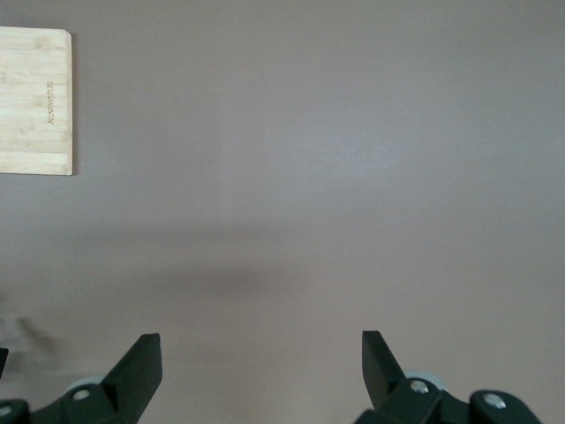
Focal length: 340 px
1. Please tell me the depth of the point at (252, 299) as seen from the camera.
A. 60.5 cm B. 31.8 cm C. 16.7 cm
A.
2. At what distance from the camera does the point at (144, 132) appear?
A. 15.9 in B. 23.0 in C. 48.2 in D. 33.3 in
B.
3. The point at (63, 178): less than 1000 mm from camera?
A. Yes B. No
A.
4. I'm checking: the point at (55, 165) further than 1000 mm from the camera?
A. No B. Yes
A.
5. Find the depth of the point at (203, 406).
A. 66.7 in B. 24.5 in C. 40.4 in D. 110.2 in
B.
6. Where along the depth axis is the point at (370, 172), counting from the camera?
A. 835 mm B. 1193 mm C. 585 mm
C.
